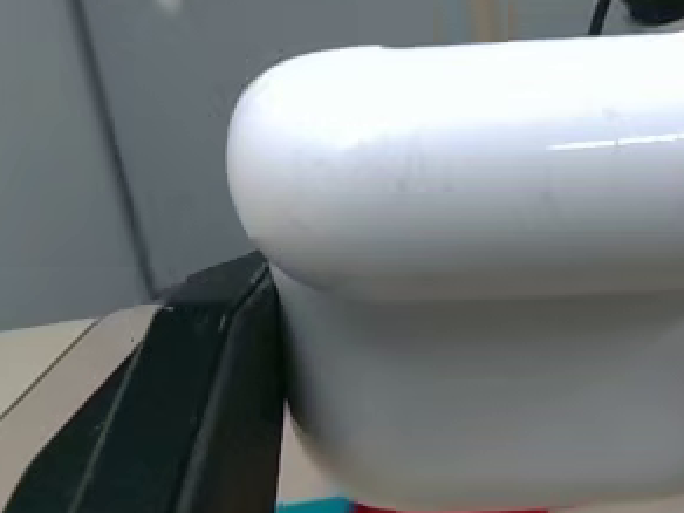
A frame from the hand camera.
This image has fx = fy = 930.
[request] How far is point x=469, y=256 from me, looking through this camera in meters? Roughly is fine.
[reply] 0.07 metres
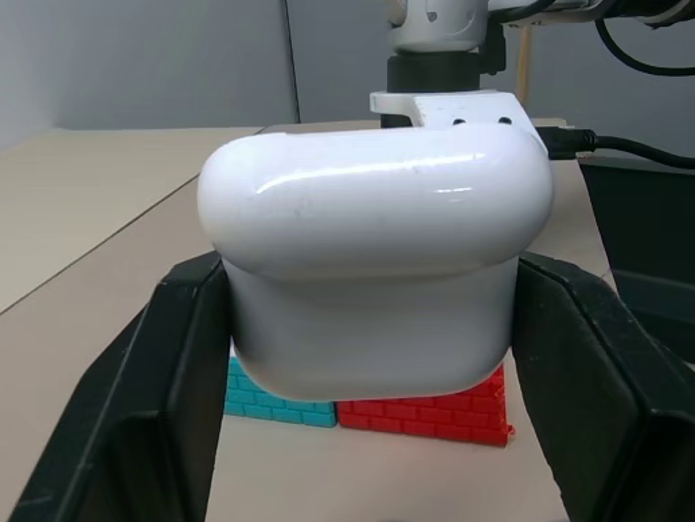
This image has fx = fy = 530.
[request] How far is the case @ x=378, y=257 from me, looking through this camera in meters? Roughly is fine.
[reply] 0.07 metres
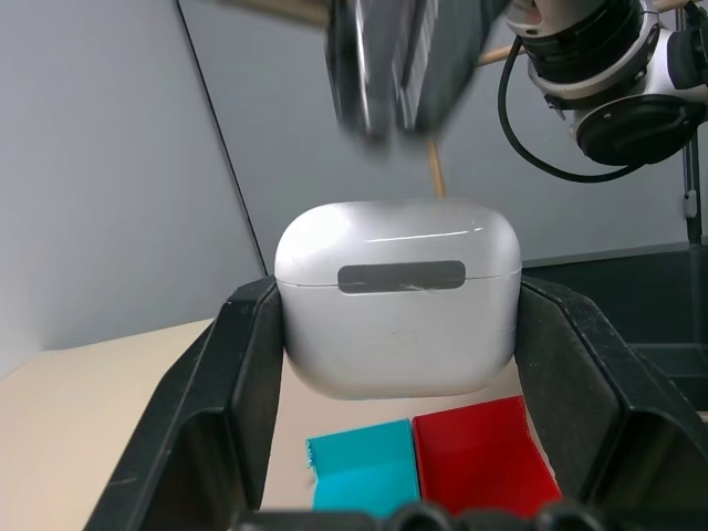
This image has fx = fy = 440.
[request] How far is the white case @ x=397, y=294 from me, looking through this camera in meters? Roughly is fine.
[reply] 0.09 metres
